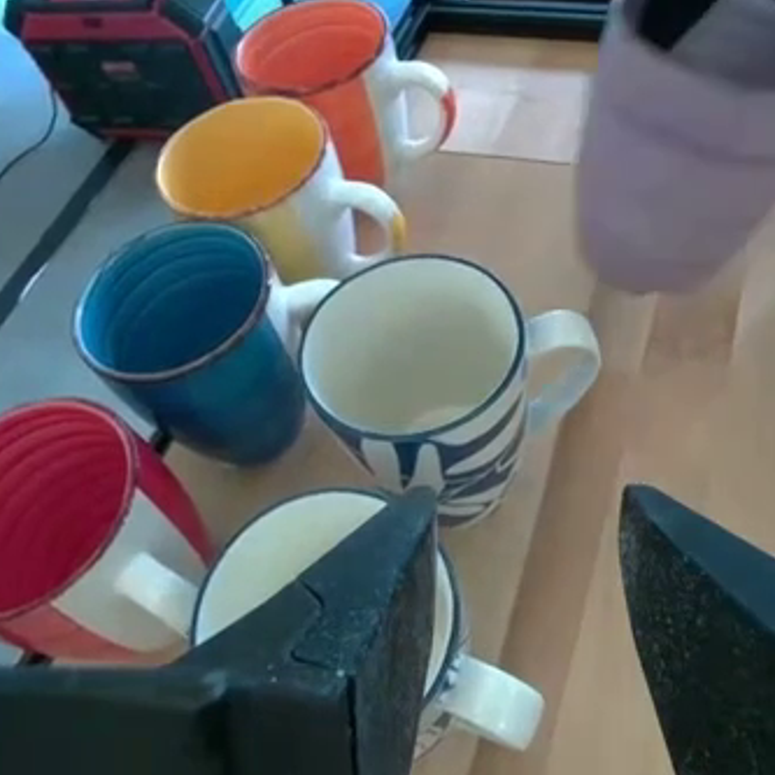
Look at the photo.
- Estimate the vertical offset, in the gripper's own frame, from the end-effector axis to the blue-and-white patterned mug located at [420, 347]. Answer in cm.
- 2.9cm down.
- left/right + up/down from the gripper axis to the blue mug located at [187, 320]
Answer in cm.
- 13.9cm left, then 3.9cm down.
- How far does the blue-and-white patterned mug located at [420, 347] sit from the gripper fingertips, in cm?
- 17.8cm.
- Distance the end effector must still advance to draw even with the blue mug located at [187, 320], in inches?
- 9.9in.
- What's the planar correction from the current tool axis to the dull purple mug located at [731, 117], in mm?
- 80mm right, then 53mm up.
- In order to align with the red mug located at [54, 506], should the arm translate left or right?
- Left.
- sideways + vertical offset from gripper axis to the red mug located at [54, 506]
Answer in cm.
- 17.9cm left, then 10.1cm down.
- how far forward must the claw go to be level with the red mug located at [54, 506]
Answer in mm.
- 181mm.
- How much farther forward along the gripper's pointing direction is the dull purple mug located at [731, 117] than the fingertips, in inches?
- 6.6in.
